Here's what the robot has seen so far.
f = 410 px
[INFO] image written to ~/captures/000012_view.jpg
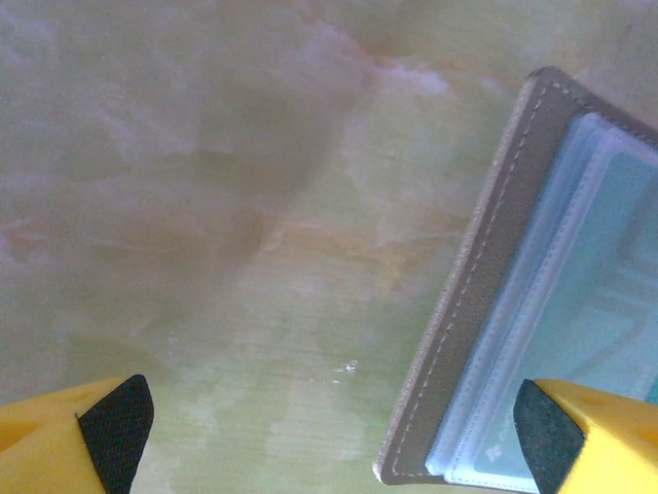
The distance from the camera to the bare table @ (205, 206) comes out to nine centimetres.
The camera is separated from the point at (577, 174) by nine centimetres.
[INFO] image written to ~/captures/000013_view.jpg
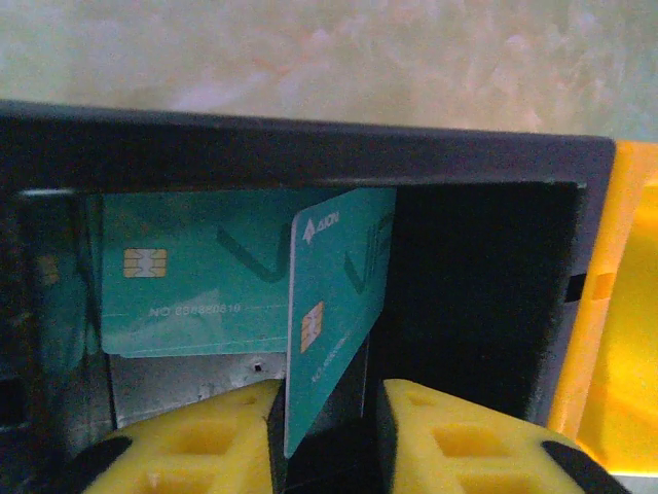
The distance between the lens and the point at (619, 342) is twenty centimetres.
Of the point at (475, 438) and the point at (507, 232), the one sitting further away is the point at (507, 232).
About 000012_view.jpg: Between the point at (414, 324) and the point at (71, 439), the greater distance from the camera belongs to the point at (414, 324).
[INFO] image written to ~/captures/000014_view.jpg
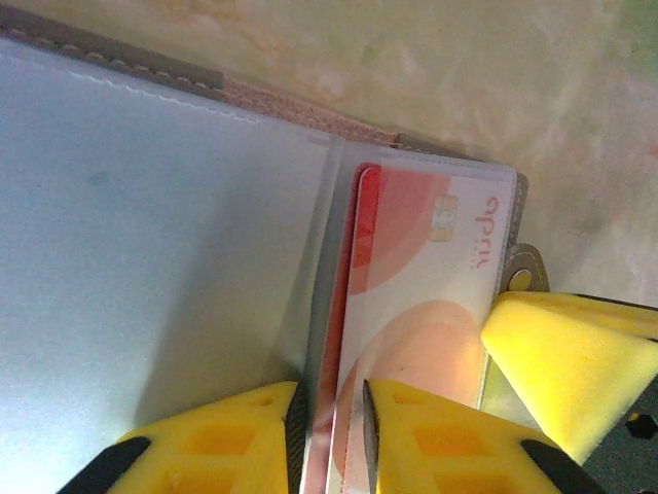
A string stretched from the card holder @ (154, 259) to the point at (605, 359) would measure ten centimetres.
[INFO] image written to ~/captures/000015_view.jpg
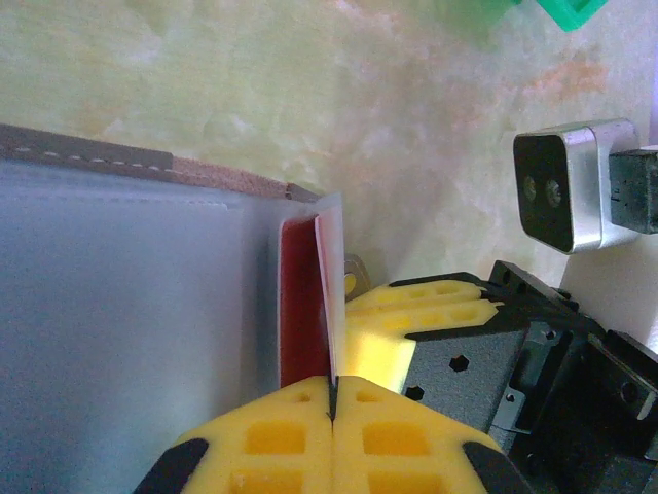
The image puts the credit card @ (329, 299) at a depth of eleven centimetres.
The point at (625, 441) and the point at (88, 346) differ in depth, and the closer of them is the point at (88, 346).
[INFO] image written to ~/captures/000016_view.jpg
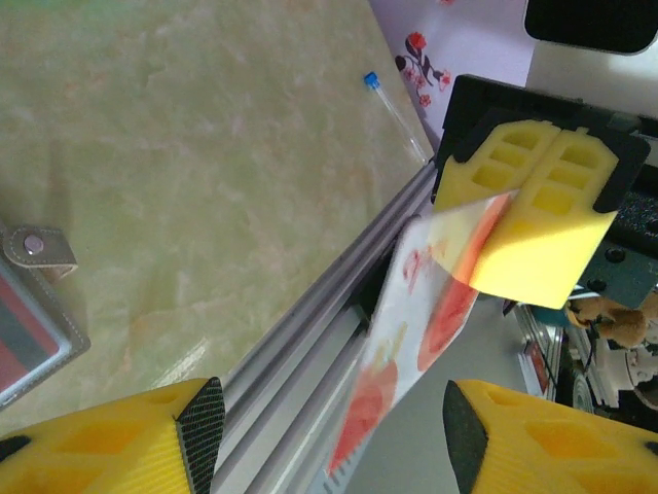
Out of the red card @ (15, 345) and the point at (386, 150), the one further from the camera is the point at (386, 150).
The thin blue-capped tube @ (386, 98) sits fifty-six centimetres from the camera.
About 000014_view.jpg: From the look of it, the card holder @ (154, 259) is seven centimetres from the camera.
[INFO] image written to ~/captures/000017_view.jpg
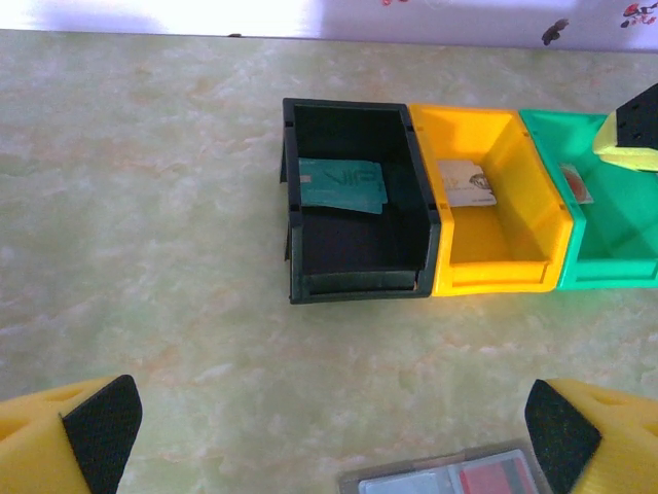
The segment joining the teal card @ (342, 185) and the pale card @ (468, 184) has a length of fourteen centimetres.
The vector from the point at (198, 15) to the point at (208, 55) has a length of five centimetres.
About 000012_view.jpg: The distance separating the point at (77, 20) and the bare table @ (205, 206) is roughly four centimetres.
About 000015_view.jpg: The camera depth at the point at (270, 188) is fifteen centimetres.
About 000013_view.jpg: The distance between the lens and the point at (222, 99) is twelve centimetres.
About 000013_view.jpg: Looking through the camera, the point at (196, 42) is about twelve centimetres away.
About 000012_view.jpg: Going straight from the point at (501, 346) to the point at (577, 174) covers five centimetres.
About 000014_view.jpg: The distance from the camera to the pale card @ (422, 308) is ten centimetres.
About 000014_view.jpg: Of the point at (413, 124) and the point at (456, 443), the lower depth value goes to the point at (456, 443).
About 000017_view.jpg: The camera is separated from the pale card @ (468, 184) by forty-four centimetres.
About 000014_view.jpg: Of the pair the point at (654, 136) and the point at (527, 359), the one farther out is the point at (654, 136).
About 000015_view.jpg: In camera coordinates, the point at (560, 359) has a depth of thirteen centimetres.
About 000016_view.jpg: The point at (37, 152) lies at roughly twenty-three centimetres from the camera.
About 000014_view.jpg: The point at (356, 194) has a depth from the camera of eight centimetres.
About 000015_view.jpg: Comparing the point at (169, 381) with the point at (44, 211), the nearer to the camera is the point at (44, 211).
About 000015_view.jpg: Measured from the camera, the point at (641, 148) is twelve centimetres away.
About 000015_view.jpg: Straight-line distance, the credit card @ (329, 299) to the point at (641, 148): eleven centimetres.
